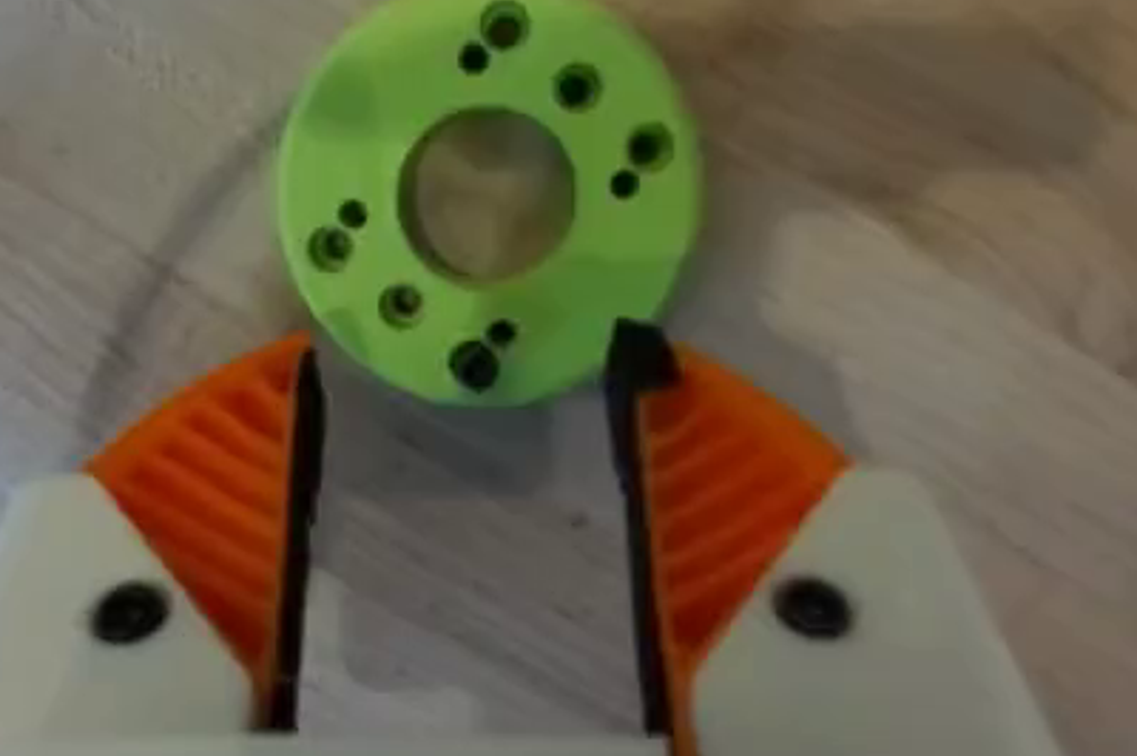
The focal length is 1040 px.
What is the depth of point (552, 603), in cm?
25.1
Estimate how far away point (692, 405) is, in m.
0.185
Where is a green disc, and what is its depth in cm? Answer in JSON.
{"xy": [487, 44], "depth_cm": 20.9}
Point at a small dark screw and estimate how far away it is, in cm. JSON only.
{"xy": [135, 606], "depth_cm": 14.8}
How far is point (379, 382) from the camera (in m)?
0.242
